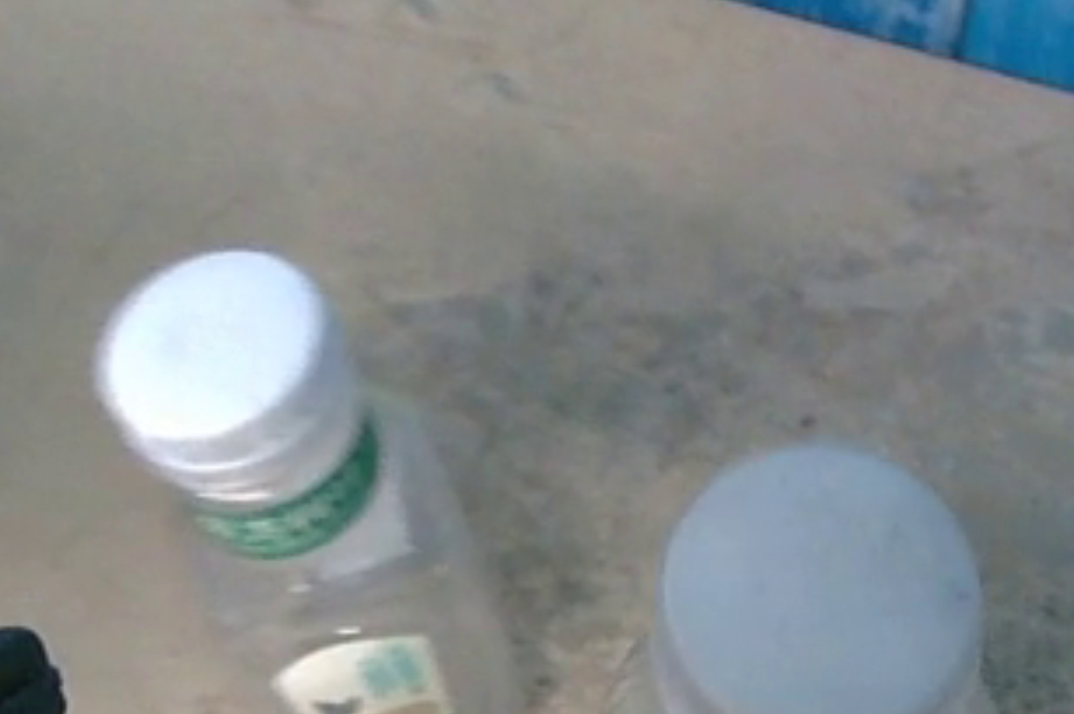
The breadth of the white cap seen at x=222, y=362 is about 3.9 centimeters.
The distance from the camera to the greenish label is 25.6 centimeters.
